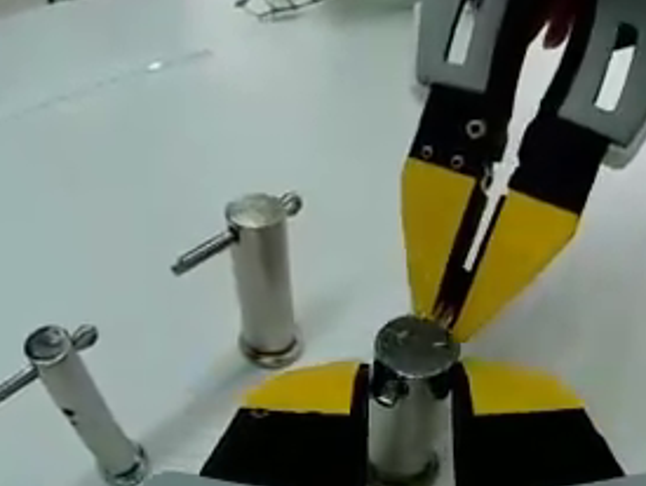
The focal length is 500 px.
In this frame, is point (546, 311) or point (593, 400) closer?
point (593, 400)

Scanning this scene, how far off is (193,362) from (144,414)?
0.100 feet

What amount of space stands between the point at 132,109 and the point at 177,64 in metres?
0.12

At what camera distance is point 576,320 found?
19.9 centimetres

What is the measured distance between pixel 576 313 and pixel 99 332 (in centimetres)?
20.8

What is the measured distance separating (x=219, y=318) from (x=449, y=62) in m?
0.14

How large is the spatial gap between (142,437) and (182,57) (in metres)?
0.44

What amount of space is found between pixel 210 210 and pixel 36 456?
0.16 metres

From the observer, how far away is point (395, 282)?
22.5 centimetres

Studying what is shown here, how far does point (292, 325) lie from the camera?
0.608ft

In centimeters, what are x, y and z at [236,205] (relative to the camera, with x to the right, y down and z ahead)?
(-2.8, -1.1, 15.8)

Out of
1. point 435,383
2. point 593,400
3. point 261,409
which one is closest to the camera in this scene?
point 261,409

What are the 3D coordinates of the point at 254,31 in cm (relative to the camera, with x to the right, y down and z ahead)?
(-9.4, -26.6, 59.2)

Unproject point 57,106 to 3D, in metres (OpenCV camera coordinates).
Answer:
(-0.243, -0.108, 0.389)

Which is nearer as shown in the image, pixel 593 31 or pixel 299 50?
pixel 593 31

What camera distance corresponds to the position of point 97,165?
306 millimetres

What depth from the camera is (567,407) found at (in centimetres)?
8.2

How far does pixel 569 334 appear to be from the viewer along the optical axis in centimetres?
19.2

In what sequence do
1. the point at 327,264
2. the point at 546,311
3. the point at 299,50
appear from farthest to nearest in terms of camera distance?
1. the point at 299,50
2. the point at 327,264
3. the point at 546,311

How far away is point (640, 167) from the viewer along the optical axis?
1.019ft

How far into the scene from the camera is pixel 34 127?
0.35 metres

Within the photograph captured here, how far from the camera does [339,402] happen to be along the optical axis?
9.6 centimetres

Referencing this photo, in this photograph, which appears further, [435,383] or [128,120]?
[128,120]
